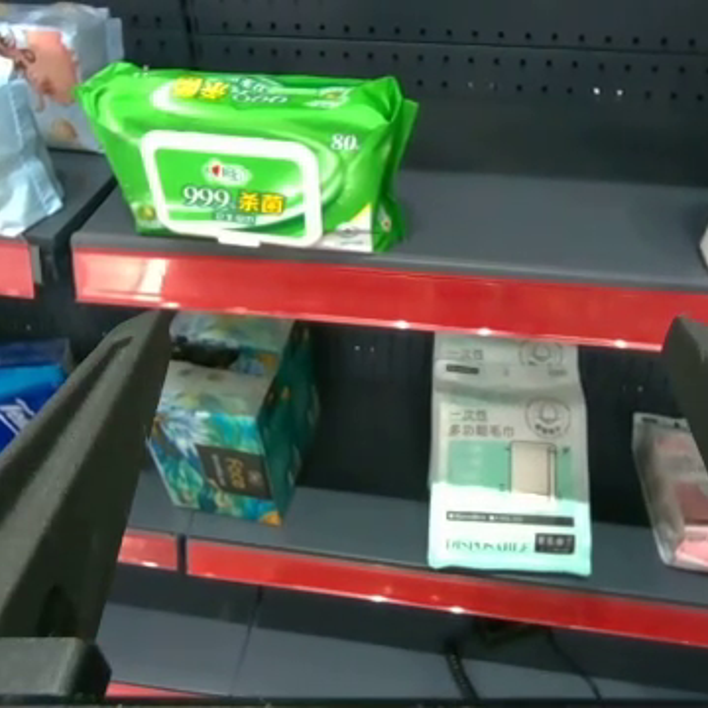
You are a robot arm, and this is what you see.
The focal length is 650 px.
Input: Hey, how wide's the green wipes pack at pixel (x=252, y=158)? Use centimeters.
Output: about 10.4 centimeters
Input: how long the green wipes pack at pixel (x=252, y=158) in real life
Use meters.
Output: about 0.182 meters
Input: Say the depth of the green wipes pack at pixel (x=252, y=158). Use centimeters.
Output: about 39.0 centimeters
